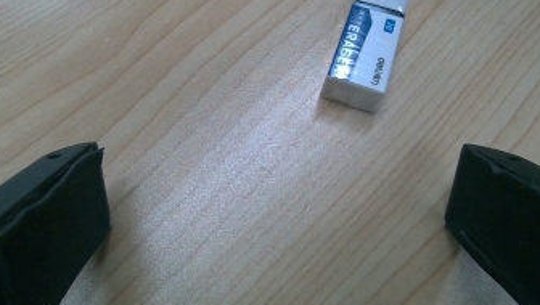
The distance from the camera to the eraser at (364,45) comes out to 108 mm.
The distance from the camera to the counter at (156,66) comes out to 115 mm.
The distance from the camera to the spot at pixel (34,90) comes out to 109 mm.
